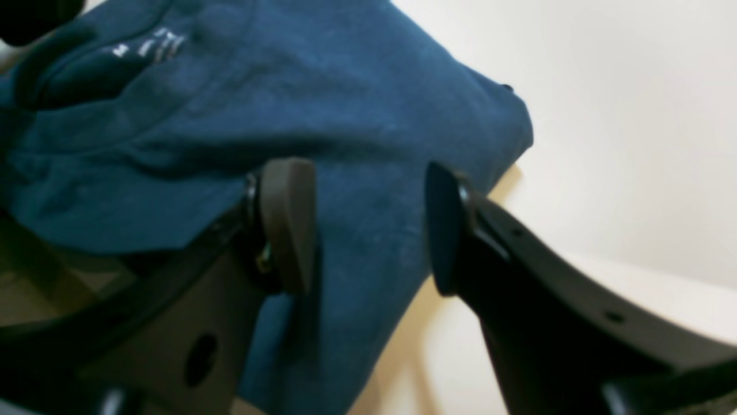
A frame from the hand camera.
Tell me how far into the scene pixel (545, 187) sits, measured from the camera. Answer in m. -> About 0.203m
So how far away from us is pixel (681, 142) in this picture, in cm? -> About 21.8cm
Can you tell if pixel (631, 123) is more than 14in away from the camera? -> No
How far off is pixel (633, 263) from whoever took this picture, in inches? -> About 7.9in
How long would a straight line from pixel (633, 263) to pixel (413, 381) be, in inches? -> About 6.3in
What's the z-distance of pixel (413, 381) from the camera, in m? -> About 0.178m
